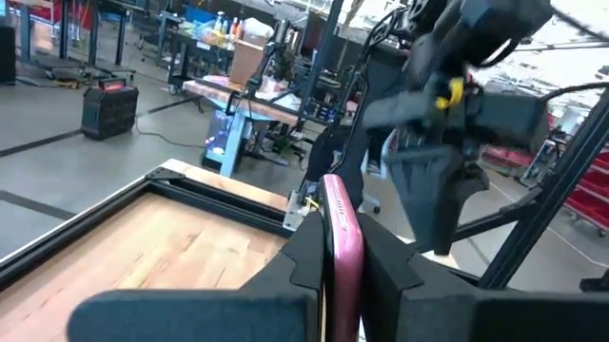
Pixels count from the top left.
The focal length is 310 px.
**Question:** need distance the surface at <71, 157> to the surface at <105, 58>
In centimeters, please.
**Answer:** ~278.4 cm

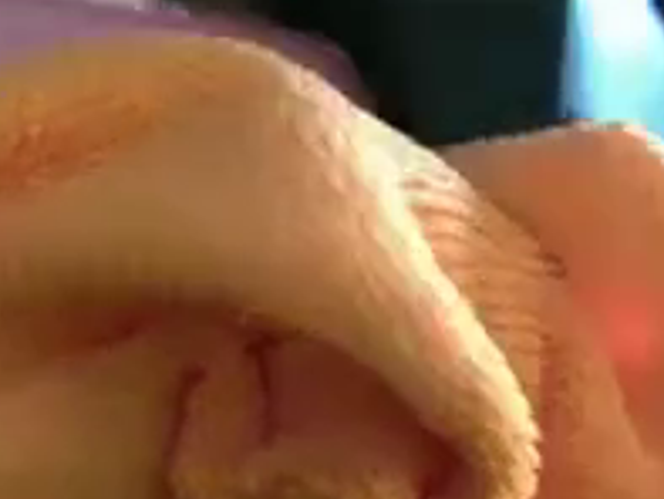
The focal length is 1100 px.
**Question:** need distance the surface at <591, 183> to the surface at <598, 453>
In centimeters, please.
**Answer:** ~2.5 cm

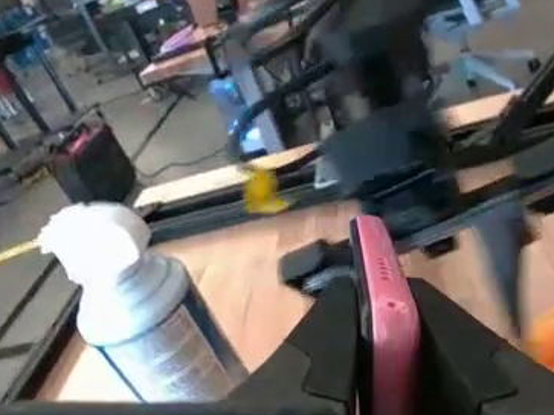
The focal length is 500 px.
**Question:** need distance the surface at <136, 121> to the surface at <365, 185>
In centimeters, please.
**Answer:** ~402.0 cm

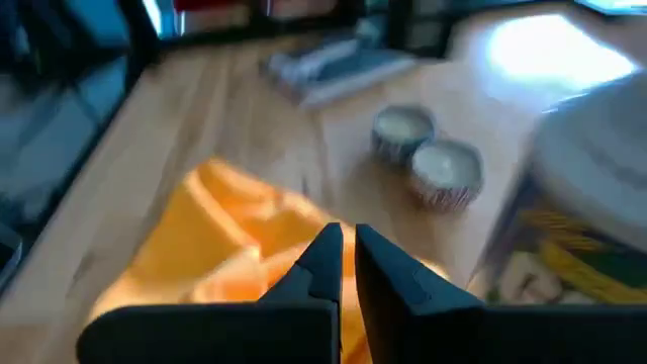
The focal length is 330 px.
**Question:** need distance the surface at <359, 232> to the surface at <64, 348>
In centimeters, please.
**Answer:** ~25.4 cm

